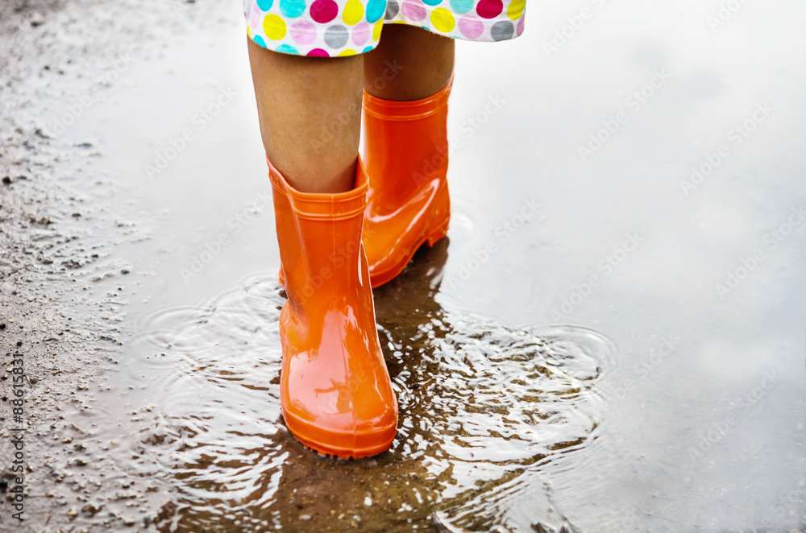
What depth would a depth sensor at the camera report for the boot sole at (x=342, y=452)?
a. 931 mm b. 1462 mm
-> a.
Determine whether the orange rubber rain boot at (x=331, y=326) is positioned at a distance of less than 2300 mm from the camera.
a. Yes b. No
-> a.
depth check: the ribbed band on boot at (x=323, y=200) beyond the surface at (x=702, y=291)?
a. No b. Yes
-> a.
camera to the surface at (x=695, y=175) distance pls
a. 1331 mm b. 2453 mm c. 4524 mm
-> a.
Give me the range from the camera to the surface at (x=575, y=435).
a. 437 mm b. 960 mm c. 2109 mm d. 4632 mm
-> b.
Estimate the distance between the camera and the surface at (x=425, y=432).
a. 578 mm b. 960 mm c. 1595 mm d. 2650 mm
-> b.
